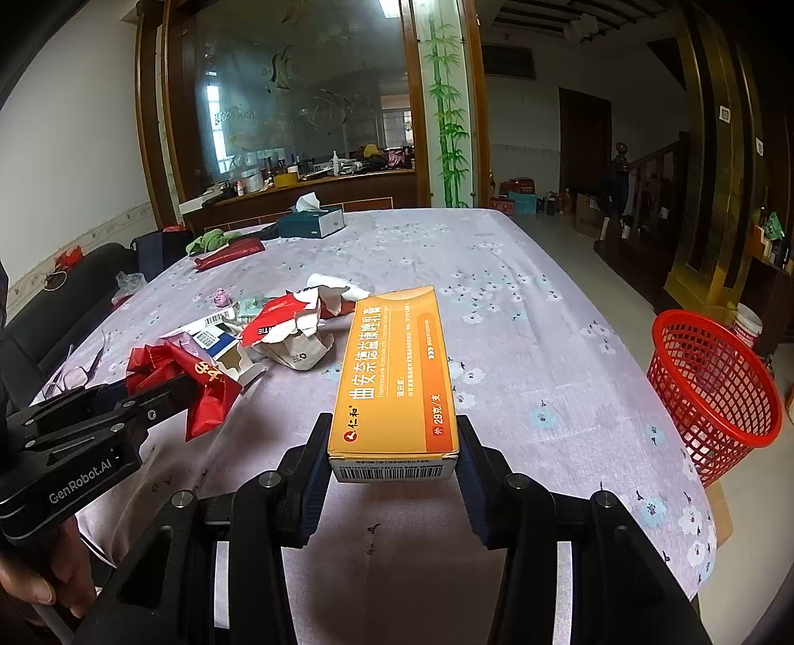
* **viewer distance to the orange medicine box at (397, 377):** 12.4 cm
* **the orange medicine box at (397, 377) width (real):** 4.5 cm
